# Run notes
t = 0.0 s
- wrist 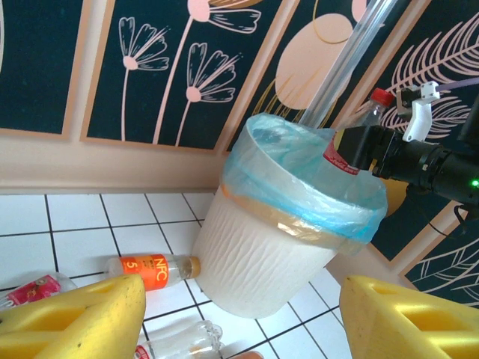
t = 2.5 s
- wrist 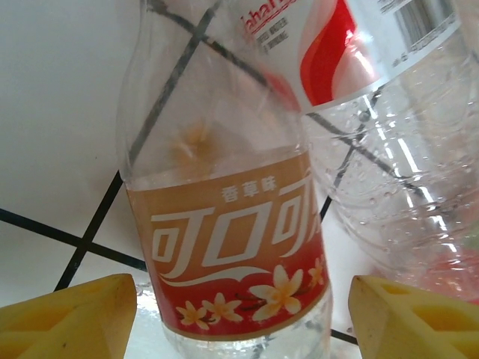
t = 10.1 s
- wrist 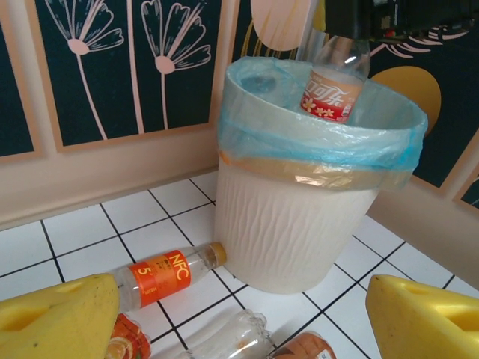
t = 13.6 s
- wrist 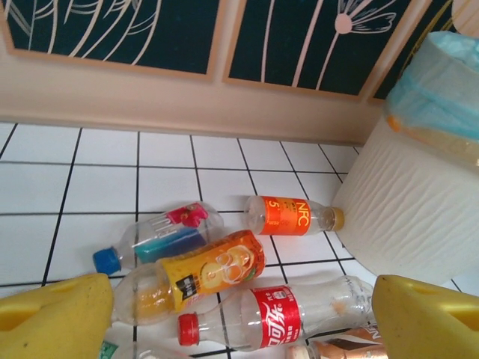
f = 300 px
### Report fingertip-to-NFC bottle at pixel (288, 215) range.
34.1 cm

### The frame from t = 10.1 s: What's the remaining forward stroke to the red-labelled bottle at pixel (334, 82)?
26.6 cm

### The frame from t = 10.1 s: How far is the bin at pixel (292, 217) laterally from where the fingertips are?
right by 6.3 cm

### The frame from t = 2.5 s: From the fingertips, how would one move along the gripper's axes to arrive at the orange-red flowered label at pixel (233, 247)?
left by 0.3 cm, then up by 2.4 cm, then back by 0.9 cm

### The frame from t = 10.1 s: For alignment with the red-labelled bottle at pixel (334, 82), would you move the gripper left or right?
right

